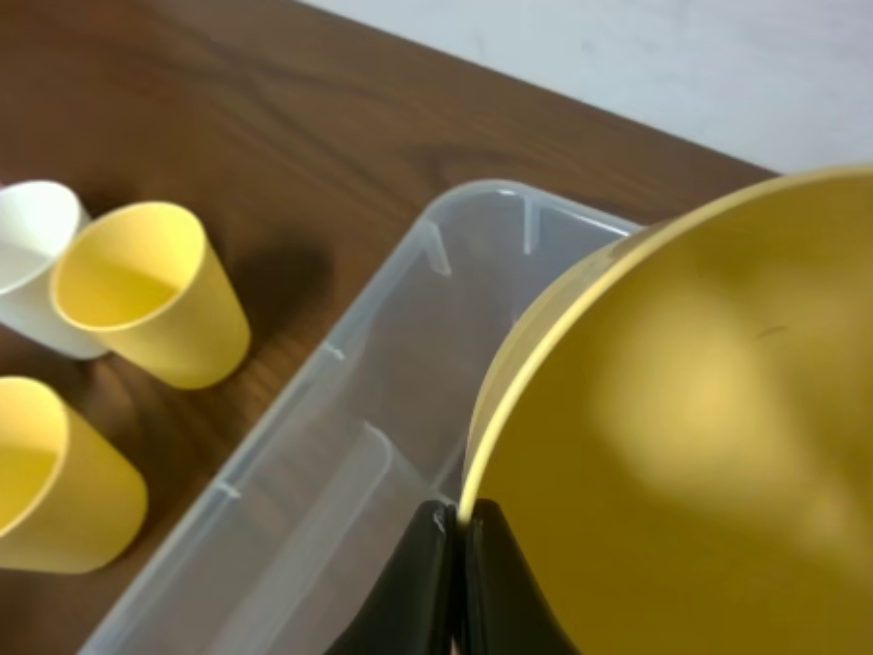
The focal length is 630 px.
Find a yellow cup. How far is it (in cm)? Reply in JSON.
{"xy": [8, 489], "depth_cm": 28.4}
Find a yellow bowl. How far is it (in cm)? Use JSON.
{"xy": [773, 443], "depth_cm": 14.1}
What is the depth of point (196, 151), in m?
0.46
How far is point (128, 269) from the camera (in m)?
0.32
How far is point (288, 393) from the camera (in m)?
0.19
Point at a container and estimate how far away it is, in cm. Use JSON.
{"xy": [246, 596], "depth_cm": 18.4}
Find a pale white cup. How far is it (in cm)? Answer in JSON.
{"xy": [0, 248], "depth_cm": 33.8}
